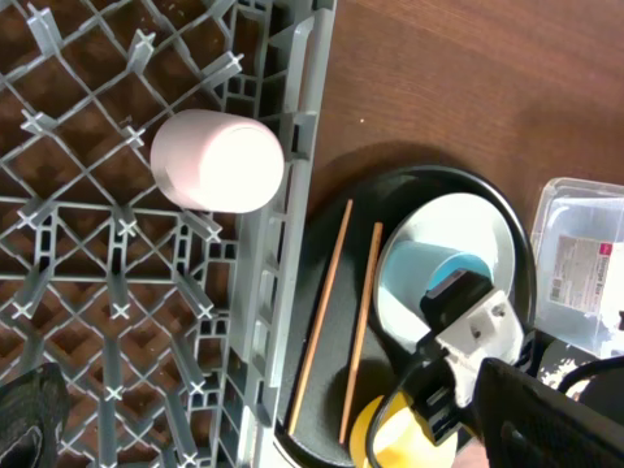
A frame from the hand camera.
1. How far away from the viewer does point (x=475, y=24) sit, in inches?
~17.9 inches
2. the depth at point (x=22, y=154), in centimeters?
~27.9 centimeters
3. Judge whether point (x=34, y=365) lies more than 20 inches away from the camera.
No
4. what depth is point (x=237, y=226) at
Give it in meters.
~0.358 meters
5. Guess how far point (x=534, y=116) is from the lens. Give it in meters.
~0.517 meters
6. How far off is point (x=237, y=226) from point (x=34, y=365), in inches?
~7.2 inches
